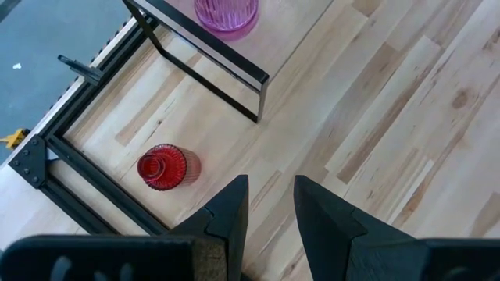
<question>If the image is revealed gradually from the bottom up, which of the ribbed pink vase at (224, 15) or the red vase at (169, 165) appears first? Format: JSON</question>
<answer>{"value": "the red vase"}</answer>
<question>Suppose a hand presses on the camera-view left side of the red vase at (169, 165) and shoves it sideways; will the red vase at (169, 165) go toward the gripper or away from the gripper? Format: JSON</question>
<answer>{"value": "toward the gripper"}</answer>
